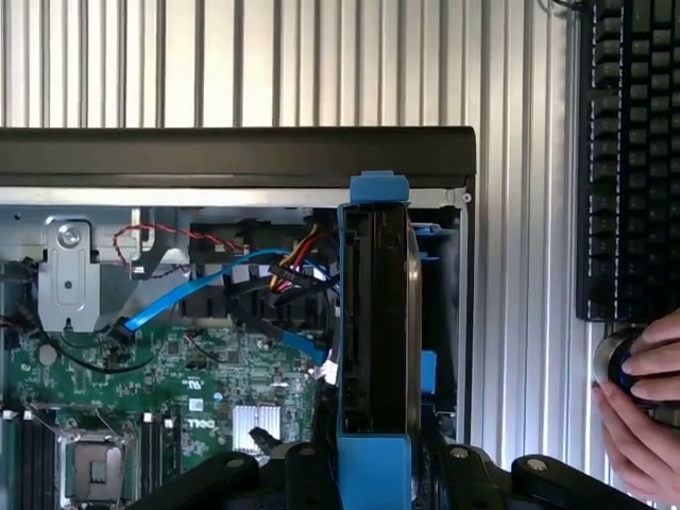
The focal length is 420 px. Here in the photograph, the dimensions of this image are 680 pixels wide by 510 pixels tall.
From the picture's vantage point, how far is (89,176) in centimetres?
24.7

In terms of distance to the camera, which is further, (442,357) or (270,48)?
(270,48)

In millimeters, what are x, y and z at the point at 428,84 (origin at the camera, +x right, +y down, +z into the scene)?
(87, -172, 407)

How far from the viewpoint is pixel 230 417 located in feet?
1.307

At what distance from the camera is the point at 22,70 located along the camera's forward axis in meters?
0.427

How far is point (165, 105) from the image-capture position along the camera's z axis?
0.420 meters

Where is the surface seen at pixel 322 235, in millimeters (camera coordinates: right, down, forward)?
(-10, -15, 254)

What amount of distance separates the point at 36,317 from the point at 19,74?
0.251 metres

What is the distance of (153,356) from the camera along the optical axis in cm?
39.3

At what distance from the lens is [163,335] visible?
1.315ft

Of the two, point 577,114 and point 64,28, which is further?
point 64,28

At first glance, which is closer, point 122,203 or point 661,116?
point 122,203

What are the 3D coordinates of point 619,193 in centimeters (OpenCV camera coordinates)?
(25.2, -5.9, 37.1)

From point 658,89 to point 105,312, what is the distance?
0.504 metres

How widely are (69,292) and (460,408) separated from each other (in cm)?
29.5

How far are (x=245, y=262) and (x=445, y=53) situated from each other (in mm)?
285

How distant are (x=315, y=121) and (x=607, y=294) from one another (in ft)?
1.039

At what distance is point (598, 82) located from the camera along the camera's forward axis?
0.371 metres

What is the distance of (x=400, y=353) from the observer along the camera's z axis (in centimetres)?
11.5

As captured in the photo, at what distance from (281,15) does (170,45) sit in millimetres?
116

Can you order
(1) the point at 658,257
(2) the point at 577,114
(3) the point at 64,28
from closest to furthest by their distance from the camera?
(1) the point at 658,257, (2) the point at 577,114, (3) the point at 64,28

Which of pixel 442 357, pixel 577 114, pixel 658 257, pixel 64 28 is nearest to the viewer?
pixel 442 357

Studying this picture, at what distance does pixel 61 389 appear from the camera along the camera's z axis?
0.407 m
